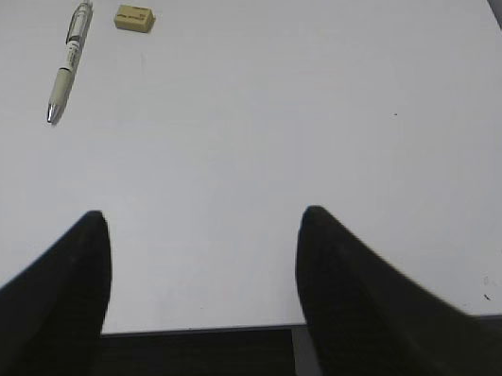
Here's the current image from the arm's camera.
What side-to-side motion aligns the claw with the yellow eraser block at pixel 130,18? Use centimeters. Around 6.3 cm left.
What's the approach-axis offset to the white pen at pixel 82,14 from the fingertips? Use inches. Roughly 14.4 in ahead of the tips.
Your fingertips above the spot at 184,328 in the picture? Yes.
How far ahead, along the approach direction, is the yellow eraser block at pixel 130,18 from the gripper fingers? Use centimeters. 34.3 cm or so.
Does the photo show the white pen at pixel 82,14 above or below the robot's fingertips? In the photo, the white pen at pixel 82,14 is above the robot's fingertips.
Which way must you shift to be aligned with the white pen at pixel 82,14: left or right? Pretty sure it's left.
